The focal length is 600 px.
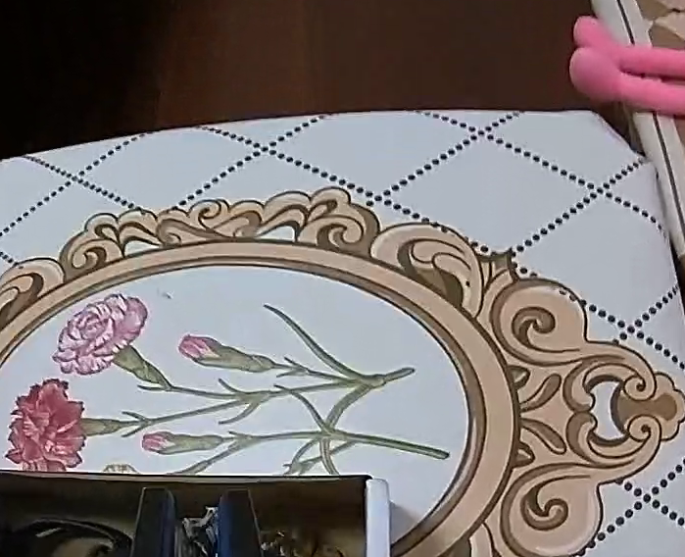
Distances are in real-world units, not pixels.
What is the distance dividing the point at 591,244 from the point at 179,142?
0.21 metres

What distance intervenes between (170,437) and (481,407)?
0.416ft

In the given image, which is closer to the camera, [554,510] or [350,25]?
[554,510]

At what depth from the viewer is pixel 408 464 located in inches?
8.72

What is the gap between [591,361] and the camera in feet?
0.76

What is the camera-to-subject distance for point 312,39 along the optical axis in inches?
37.25

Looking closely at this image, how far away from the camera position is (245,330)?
0.827ft

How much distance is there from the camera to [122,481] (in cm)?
16.2

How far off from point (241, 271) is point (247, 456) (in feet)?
0.27

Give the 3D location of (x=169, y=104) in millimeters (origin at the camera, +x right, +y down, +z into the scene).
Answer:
(-267, -287, 923)

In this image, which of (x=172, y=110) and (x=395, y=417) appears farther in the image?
(x=172, y=110)

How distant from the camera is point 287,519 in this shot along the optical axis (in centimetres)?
20.9

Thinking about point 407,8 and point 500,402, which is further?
point 407,8

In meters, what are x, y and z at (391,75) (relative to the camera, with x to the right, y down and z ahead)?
(0.086, -0.310, 0.895)

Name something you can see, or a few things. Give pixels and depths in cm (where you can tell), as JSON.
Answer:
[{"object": "silver chain", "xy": [195, 532]}, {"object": "table", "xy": [540, 177], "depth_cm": 26.9}]

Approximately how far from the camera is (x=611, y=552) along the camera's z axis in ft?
0.65

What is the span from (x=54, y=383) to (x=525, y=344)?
208 millimetres

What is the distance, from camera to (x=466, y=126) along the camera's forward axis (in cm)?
28.4
